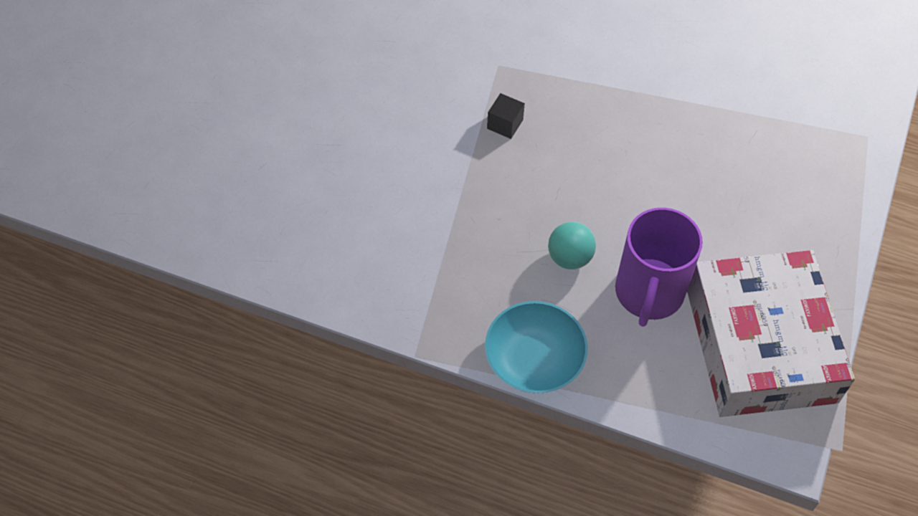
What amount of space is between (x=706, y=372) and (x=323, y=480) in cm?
91.2

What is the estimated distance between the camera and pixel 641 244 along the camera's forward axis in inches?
56.90

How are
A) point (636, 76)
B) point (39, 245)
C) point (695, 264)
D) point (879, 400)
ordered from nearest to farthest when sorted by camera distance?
1. point (695, 264)
2. point (636, 76)
3. point (879, 400)
4. point (39, 245)

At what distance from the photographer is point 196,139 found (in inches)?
61.73

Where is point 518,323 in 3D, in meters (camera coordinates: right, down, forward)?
(0.069, 0.076, 1.426)

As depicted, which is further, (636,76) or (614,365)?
(636,76)

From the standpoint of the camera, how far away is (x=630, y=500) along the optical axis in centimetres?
210.6

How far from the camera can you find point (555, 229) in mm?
1452

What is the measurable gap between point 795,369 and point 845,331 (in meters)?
0.14

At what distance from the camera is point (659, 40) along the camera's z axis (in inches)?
65.49

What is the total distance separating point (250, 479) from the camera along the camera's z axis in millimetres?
2116

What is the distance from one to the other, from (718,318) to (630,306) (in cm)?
11.1

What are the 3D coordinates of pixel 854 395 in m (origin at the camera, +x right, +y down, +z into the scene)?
(0.711, 0.247, 2.213)

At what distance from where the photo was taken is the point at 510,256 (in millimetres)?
1484

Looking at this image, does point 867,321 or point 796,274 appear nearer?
point 796,274

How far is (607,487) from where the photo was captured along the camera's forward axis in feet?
6.95

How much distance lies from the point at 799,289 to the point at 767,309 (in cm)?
4.6
